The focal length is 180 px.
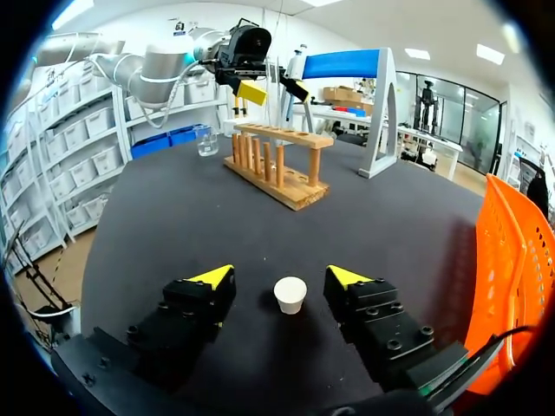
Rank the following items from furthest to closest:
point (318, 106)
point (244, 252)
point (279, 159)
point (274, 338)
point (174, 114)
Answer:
point (318, 106) > point (174, 114) > point (279, 159) > point (244, 252) > point (274, 338)

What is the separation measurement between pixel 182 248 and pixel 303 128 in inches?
118.44

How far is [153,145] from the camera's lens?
1.372 meters

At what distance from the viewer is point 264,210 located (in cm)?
23.5

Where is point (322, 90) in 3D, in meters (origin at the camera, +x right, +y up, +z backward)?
(0.800, 2.198, -3.040)

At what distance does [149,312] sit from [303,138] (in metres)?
0.251

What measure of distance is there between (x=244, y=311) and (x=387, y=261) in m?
0.134

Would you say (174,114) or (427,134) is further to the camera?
(174,114)

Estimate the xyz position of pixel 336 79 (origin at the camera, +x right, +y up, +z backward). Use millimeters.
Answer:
(1181, 2625, -3117)

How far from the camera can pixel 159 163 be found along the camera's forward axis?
460 mm

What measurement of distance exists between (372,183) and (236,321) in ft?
0.966

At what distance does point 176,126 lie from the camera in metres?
1.898

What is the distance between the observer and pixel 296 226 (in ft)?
0.671

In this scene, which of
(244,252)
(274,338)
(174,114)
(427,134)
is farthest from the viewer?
(174,114)

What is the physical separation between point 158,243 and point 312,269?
0.574ft

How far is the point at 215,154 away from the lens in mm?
477

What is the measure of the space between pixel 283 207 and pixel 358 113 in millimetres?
2203

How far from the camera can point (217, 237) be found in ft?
0.622

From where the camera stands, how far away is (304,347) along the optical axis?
9.2 centimetres

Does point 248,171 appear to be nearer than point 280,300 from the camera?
No

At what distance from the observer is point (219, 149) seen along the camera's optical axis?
1.715 ft

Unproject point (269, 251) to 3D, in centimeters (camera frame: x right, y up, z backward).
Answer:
(-1.2, -4.7, -17.2)

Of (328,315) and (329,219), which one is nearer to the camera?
(328,315)
